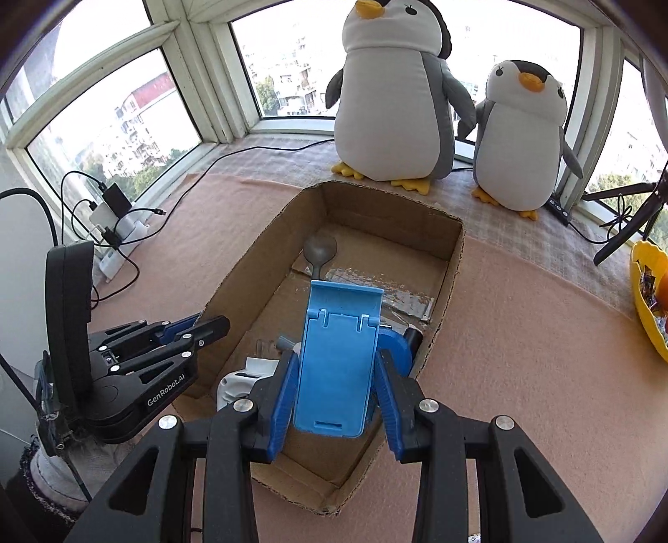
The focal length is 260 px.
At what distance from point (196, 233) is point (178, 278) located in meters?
0.08

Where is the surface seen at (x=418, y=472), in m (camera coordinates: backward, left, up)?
(-0.164, -0.068, -0.148)

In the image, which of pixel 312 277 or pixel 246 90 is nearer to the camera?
pixel 312 277

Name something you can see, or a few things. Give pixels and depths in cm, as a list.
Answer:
- open cardboard box (259,259): 23.6 cm
- blue phone stand (340,355): 11.2 cm

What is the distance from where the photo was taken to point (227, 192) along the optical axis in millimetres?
394

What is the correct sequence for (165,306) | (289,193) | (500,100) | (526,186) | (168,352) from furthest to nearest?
(289,193) → (165,306) → (526,186) → (500,100) → (168,352)

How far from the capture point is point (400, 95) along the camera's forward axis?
0.760ft

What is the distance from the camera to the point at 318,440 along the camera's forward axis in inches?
7.40

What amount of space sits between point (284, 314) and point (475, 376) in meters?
0.19

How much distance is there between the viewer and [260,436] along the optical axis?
0.215ft

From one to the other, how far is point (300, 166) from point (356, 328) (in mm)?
371

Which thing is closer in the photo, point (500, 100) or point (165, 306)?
point (500, 100)

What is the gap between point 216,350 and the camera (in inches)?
8.65

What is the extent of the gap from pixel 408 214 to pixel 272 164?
0.997 ft

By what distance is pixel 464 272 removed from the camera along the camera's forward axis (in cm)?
25.1

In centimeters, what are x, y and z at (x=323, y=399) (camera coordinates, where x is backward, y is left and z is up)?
(-10.7, 0.5, -4.8)

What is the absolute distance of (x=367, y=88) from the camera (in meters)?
0.24

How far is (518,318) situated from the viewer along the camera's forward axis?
21.4cm
